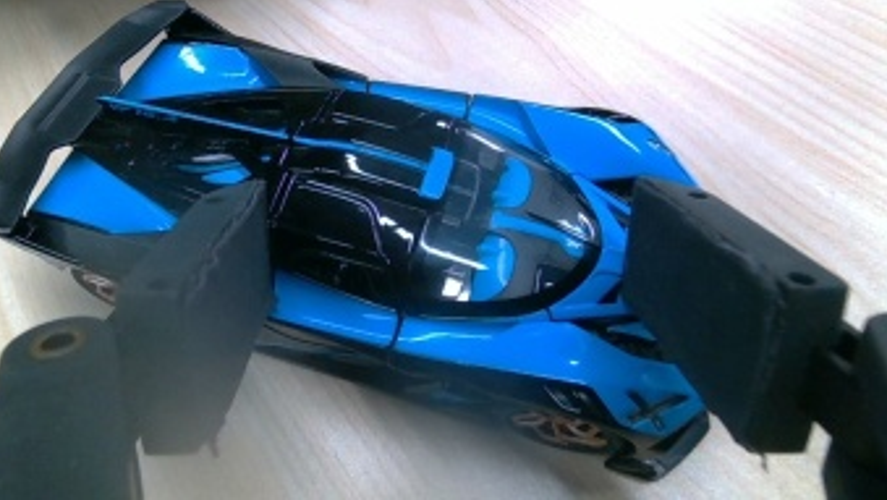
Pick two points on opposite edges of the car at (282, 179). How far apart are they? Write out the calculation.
Actual size ~ 12.6 cm
Opposite edges: (40, 98), (618, 292)
Size in the image = sqrt((618 - 40)**2 + (292 - 98)**2) = 610 px
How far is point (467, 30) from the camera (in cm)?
17.9
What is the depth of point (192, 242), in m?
0.071
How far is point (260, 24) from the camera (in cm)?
18.6
